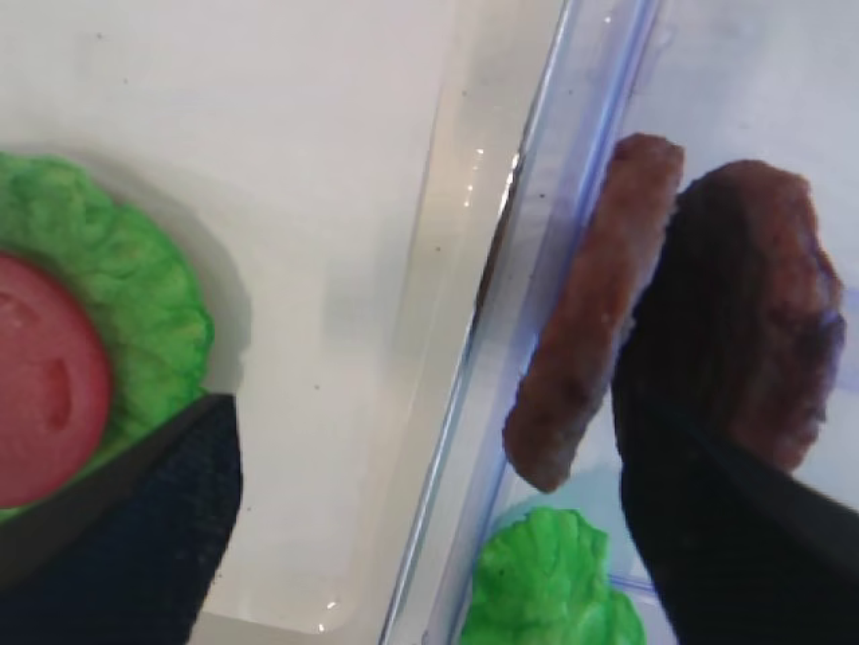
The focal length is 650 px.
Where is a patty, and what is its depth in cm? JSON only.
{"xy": [565, 383], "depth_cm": 12.9}
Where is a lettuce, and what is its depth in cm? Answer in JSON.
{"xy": [541, 590], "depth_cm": 22.5}
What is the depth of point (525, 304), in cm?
22.1
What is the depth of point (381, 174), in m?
0.207
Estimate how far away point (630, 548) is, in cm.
24.9
